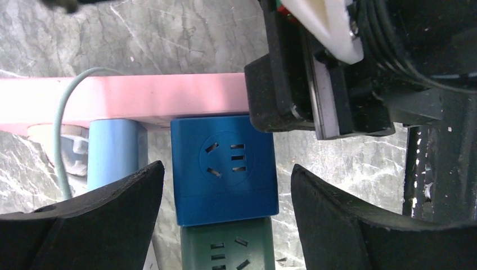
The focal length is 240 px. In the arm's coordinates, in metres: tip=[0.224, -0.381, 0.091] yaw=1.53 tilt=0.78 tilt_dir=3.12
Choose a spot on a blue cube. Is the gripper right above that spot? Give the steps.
Blue cube: at (224, 171)
Going straight down, the gripper lands at: (227, 164)
Error right in the picture ~ -0.001 m
Error up in the picture ~ 0.000 m
Picture right, in the arm's axes = (cos(yaw), sin(yaw)) = (cos(1.53), sin(1.53)) = (0.041, 0.999)
Picture up, in the arm's axes = (-sin(yaw), cos(yaw)) = (-0.999, 0.041)
Move = error right * picture right + error up * picture up = -0.001 * (0.041, 0.999) + 0.000 * (-0.999, 0.041) = (0.000, -0.001) m
Goal = tip + move = (0.224, -0.381) + (0.000, -0.001) = (0.224, -0.382) m
Distance to move = sqrt(0.000**2 + (-0.001)**2) = 0.001 m
Lined up (within 0.02 m)? 0.001 < 0.02, so yes
